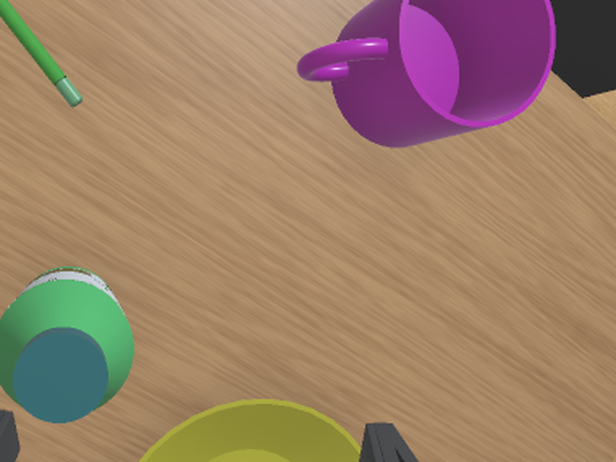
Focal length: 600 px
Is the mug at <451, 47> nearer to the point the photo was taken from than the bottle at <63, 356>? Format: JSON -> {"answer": false}
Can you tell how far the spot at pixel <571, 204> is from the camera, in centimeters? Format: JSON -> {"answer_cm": 44.8}
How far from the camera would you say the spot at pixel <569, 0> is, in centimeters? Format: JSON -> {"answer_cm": 68.5}
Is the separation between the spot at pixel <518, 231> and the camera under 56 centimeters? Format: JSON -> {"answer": true}
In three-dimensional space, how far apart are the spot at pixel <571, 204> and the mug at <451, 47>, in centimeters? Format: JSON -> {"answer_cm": 14.0}
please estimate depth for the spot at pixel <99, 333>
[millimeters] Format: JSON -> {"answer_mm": 212}
